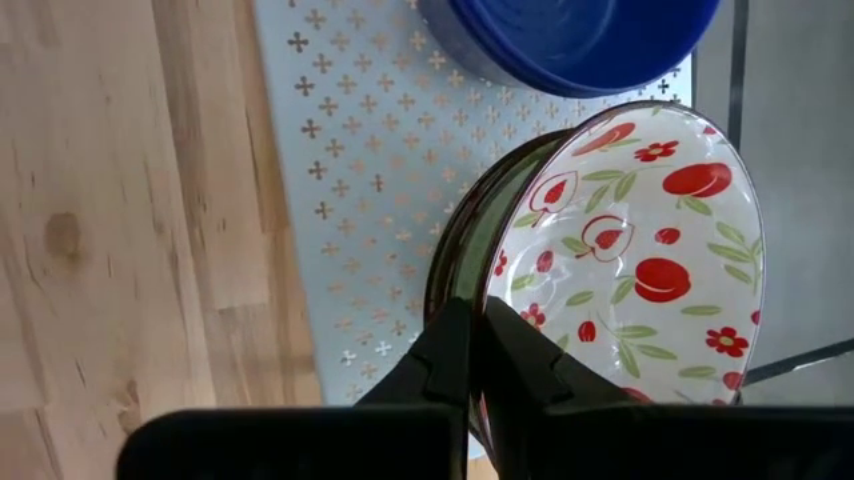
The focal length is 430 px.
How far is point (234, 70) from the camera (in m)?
0.28
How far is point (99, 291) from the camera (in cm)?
26.4
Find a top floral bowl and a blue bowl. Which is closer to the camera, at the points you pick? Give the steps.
Top floral bowl: at (630, 254), depth ≈ 16.4 cm
Blue bowl: at (582, 48), depth ≈ 19.1 cm
Comparison: 16.4 < 19.1
Closer to the camera: top floral bowl
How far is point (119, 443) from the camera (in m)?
0.28
